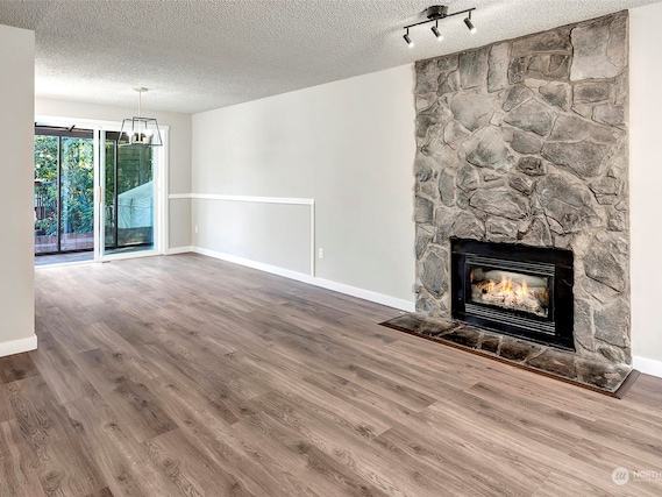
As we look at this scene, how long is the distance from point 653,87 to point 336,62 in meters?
2.50

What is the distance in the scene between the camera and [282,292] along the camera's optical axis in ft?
16.6

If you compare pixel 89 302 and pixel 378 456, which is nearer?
pixel 378 456

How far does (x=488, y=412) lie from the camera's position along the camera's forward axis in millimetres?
2429

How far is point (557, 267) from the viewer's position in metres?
3.32

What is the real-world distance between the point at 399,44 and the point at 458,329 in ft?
8.02

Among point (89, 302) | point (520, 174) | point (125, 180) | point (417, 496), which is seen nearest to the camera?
point (417, 496)

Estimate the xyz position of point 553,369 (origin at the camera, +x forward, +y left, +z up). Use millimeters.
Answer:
(2968, -1498, -816)

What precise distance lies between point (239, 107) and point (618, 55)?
489 centimetres

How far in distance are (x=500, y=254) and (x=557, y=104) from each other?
47.9 inches

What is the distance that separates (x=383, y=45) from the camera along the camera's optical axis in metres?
3.65

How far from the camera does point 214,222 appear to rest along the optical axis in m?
7.30

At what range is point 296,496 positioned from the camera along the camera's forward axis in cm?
174

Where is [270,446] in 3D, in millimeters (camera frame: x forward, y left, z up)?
(2081, 289, -943)

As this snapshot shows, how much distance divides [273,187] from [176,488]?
15.0 ft

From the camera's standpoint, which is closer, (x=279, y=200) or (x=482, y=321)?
(x=482, y=321)

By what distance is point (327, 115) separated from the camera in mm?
5059

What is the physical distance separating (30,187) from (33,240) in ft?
1.29

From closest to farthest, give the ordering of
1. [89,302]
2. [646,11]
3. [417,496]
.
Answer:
[417,496]
[646,11]
[89,302]

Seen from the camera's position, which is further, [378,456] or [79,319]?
[79,319]

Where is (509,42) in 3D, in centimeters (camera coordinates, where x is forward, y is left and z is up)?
(348, -141, 163)

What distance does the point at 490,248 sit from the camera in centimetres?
373

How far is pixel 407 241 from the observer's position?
433 centimetres
